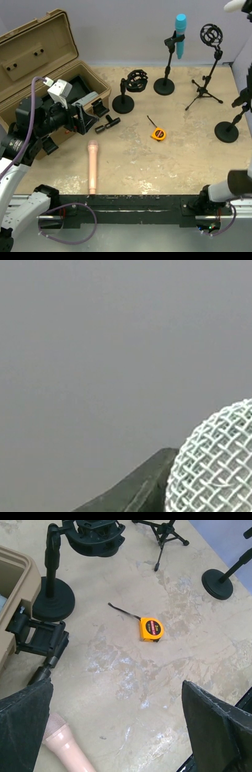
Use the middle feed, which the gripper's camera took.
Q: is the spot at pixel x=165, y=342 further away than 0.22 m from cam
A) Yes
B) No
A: A
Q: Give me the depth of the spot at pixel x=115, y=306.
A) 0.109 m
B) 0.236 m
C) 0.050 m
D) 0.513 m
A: D
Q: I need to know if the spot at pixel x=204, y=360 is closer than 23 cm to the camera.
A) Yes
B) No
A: B
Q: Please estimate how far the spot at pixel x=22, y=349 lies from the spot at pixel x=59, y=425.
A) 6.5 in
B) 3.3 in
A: B
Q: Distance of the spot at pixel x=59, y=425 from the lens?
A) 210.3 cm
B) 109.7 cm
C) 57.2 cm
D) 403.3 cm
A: C
